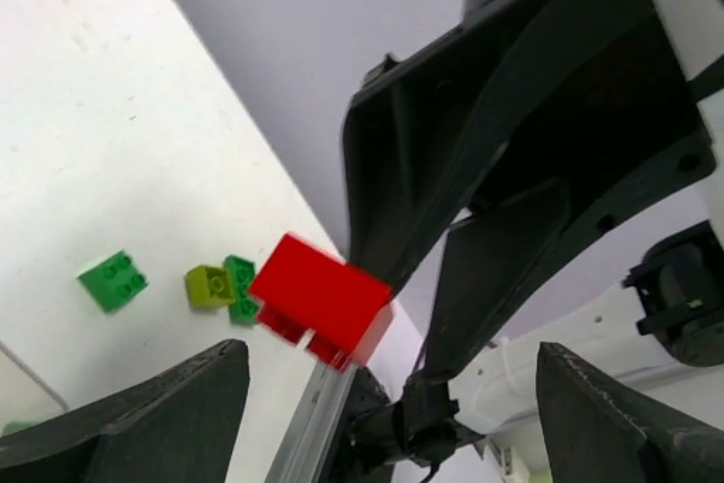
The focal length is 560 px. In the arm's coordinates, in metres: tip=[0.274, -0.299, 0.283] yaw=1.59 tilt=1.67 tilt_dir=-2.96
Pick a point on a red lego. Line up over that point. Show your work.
Red lego: at (322, 300)
Where the gripper would land: left of the picture
Gap right in the picture: about -0.023 m (measured in the arm's xy plane; from this camera angle, the point appears right of the landing spot)
Gap up in the picture: about 0.001 m
Picture right, in the arm's axes = (cos(yaw), sin(yaw)) = (cos(1.59), sin(1.59)) = (-0.019, 1.000)
Picture up, in the arm's axes = (-sin(yaw), cos(yaw)) = (-1.000, -0.019)
Move = gap right * picture right + gap up * picture up = -0.023 * (-0.019, 1.000) + 0.001 * (-1.000, -0.019) = (-0.001, -0.023) m
Target = tip + move = (0.274, -0.299) + (-0.001, -0.023) = (0.273, -0.322) m
Length of the move = sqrt((-0.001)^2 + (-0.023)^2) = 0.023 m
Lined up to begin with (within 0.02 m)? 0.023 >= 0.02, so no
